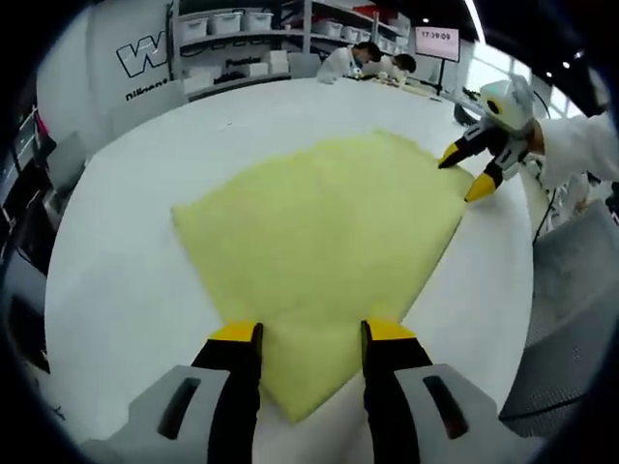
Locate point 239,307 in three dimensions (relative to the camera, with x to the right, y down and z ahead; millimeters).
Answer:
(-52, 52, 128)

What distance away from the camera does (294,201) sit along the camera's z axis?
0.20 m

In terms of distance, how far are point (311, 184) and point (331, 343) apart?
0.16 m

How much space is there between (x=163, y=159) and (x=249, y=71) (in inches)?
84.95

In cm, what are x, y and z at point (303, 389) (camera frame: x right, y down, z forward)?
(-0.7, 9.3, 9.5)

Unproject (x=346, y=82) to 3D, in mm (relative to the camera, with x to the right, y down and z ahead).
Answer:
(180, -827, 908)

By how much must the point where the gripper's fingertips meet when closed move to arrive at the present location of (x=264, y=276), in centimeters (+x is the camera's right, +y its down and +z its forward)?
(-3.4, -1.8, 1.9)

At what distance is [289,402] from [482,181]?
1.003ft

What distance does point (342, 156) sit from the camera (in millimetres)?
262

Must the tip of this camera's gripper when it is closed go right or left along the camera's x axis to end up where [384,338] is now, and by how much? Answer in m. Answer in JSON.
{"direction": "right", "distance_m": 0.038}

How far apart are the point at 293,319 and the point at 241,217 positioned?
10.5 centimetres

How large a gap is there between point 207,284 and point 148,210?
151 mm

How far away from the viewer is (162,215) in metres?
0.19

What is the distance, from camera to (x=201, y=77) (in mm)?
1284

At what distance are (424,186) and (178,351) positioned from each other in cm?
30.2

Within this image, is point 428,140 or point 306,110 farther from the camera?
point 306,110

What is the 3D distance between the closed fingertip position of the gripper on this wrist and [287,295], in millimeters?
20

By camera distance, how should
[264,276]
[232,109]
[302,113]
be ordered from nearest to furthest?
[264,276], [302,113], [232,109]

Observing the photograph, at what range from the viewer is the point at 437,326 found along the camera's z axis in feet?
0.40

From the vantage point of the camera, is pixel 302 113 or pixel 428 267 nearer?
pixel 428 267

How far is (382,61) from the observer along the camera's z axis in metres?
1.32

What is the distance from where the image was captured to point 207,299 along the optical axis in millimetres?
131

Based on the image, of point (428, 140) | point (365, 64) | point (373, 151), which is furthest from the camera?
point (365, 64)

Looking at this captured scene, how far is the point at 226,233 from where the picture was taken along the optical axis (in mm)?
168

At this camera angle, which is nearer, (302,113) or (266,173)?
(266,173)

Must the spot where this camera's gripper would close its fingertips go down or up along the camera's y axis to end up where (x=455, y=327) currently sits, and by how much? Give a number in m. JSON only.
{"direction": "down", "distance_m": 0.023}

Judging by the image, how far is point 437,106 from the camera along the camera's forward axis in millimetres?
747
